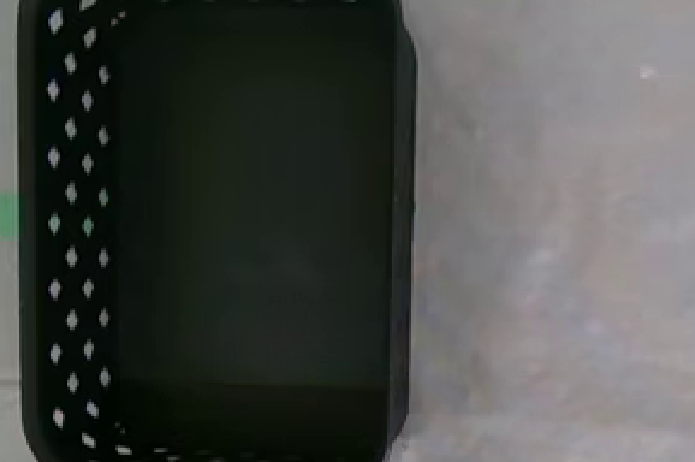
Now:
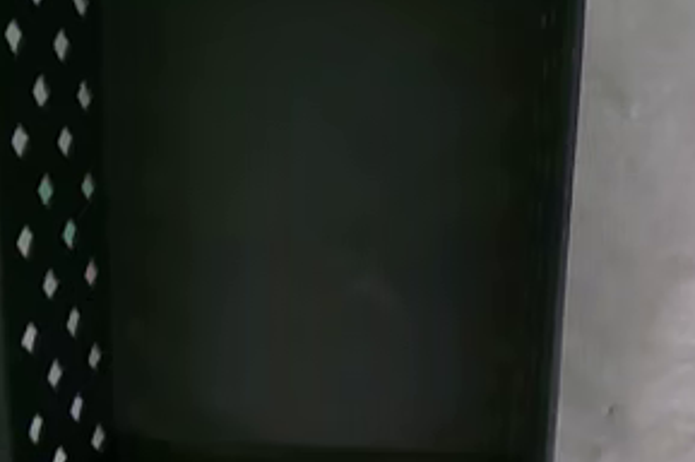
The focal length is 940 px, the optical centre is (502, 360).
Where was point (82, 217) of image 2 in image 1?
[98, 216]
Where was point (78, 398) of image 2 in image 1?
[89, 342]
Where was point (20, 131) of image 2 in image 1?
[54, 150]
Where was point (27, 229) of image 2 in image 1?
[56, 216]
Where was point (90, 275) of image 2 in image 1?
[102, 259]
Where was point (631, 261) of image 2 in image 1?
[484, 242]
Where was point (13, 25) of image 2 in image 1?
[53, 83]
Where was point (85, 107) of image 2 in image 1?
[104, 143]
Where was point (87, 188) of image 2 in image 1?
[103, 198]
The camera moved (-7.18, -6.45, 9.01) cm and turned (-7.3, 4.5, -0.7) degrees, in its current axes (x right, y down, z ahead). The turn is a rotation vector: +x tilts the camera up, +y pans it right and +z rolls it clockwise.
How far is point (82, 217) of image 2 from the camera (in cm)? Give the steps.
In image 1: (98, 216)
Lens distortion: small
Corrected for the turn = (98, 216) rotated by (7.3, -4.5, 0.7) degrees = (-4, 76)
Parallax in y = 76 − 217 = -141 px
Pixels from centre = 76 − 360 = -284 px
Depth = (focal length × move down − pixels from centre × move ahead) ÷ parallax = (940 × (-6.45) − (-284) × 9.01) ÷ (-141) = (-6063 − (-2558.84)) ÷ (-141) = -3504.16 ÷ (-141) = 24.9 cm
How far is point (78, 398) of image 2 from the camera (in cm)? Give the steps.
In image 1: (89, 342)
Lens distortion: small
Corrected for the turn = (89, 342) rotated by (7.3, -4.5, 0.7) degrees = (-7, 212)
Parallax in y = 212 − 398 = -186 px
Pixels from centre = 212 − 360 = -148 px
Depth = (focal length × move down − pixels from centre × move ahead) ÷ parallax = (940 × (-6.45) − (-148) × 9.01) ÷ (-186) = (-6063 − (-1333.48)) ÷ (-186) = -4729.52 ÷ (-186) = 25.4 cm
